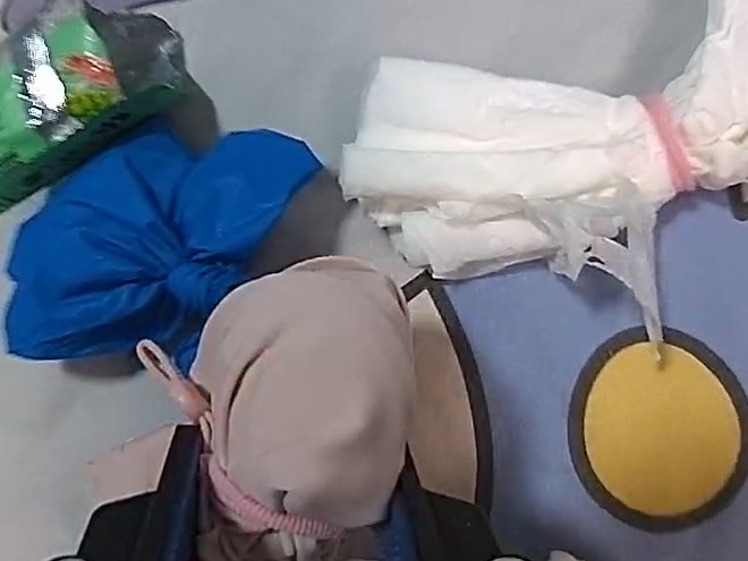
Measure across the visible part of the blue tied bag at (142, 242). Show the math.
Actual span ≈ 8.0 cm
Opposite edges: (60, 361), (218, 135)
Span in the image = √((218 − 60)² + (361 − 135)²) = 276 px
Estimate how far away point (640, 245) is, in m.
0.149
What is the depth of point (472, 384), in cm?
16.2
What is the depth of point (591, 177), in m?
0.143
